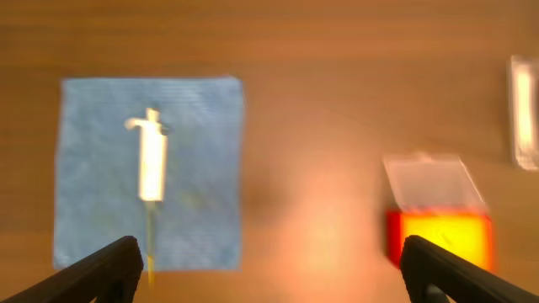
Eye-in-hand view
### Tell me the sideways distance I'd have to cover to line up with the cloth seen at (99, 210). Use centimetres. Tell me briefly.
27.5 cm to the left or so.

### How far must the end effector move forward until its tips are level with the cloth? Use centimetres. Tell me briefly.
Around 25.2 cm to go.

